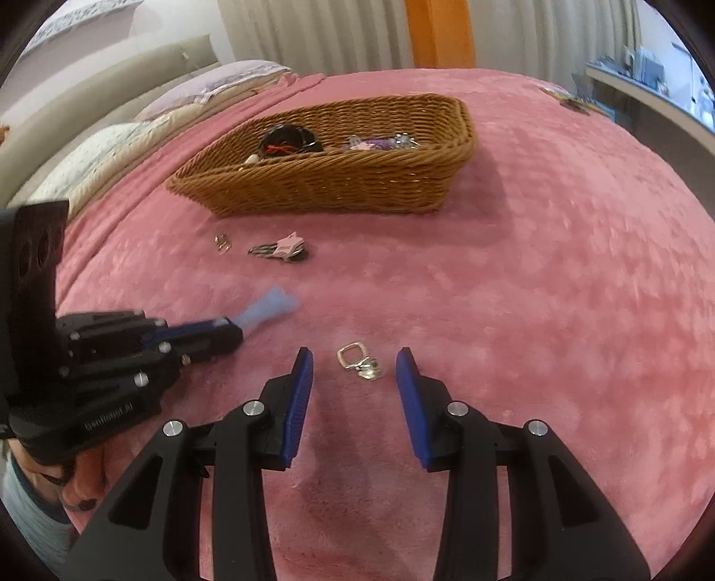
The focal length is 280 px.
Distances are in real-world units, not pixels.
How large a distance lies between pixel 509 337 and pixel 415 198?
0.371ft

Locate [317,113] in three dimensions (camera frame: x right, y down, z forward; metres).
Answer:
(-0.049, -0.222, 0.292)

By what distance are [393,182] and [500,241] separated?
82mm

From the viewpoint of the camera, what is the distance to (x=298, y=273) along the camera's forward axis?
180 millimetres

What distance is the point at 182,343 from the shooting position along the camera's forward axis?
126 millimetres

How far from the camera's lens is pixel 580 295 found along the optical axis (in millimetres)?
126

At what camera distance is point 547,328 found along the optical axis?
0.12 meters

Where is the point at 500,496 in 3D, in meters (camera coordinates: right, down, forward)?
(0.058, 0.083, 0.077)

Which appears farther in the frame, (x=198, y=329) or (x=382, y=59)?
(x=382, y=59)

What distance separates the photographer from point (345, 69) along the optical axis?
1.50 metres

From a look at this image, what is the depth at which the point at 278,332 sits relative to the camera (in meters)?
0.15

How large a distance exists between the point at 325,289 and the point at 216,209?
17.1 centimetres

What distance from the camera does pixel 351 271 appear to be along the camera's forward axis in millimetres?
172

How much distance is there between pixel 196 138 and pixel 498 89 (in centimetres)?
85.8

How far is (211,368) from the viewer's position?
14.3 cm

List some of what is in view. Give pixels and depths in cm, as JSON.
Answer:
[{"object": "small silver clasp", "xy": [357, 362], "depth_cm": 13.0}]

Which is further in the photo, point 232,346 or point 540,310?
point 232,346
